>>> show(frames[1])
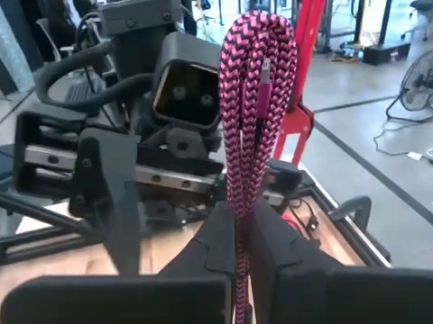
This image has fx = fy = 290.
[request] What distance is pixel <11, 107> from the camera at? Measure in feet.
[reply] approx. 13.2 ft
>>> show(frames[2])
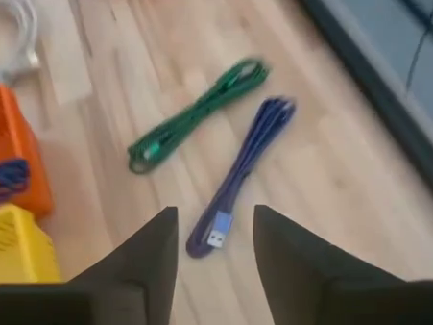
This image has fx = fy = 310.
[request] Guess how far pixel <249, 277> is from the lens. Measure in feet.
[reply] approx. 0.9 ft
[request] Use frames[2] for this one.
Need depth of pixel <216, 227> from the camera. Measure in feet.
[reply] approx. 0.9 ft
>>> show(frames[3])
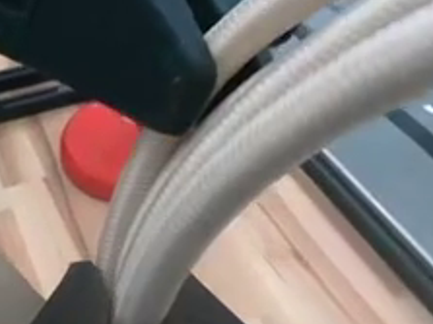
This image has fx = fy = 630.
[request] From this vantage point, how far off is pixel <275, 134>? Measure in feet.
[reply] approx. 0.3 ft
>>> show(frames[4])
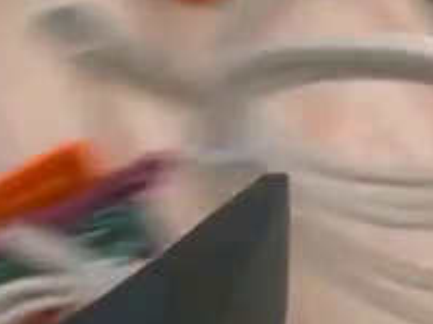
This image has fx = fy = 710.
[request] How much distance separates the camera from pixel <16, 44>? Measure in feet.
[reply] approx. 2.0 ft
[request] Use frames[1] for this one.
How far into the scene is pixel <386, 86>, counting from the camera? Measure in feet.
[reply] approx. 11.6 ft
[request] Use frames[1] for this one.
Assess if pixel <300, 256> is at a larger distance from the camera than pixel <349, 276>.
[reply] yes
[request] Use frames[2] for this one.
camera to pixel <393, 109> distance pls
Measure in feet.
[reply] approx. 1.0 ft
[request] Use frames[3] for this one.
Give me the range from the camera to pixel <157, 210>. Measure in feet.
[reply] approx. 0.3 ft
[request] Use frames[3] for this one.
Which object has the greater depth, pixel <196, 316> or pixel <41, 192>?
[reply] pixel <41, 192>
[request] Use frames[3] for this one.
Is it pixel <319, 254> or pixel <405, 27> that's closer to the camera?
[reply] pixel <405, 27>
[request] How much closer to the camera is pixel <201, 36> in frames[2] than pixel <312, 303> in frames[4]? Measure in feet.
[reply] 0.4 ft
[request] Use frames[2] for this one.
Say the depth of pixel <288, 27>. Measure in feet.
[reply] approx. 1.2 ft
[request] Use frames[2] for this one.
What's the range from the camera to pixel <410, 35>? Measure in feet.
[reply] approx. 4.6 ft
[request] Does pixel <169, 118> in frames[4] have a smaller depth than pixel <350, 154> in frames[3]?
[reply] yes
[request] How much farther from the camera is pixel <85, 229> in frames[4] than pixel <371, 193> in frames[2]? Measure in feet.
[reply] 0.4 ft
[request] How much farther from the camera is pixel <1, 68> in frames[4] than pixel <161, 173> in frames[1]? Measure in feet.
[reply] 1.4 ft
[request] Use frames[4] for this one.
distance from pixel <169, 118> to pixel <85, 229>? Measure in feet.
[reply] approx. 0.6 ft
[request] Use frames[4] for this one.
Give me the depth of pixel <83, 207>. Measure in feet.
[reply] approx. 1.4 ft
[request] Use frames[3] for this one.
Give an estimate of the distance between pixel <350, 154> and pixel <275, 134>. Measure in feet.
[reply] approx. 6.5 ft
